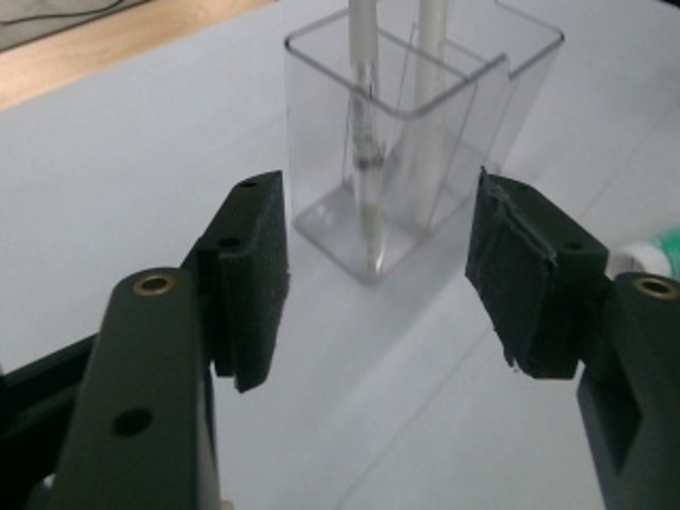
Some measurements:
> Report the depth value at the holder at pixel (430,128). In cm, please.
15.7 cm.
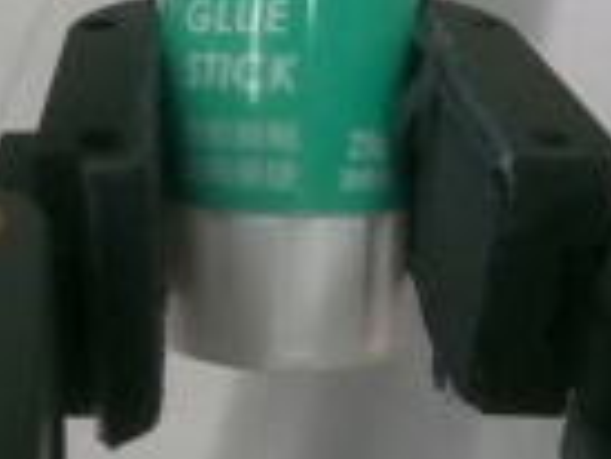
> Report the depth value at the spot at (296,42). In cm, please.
7.6 cm.
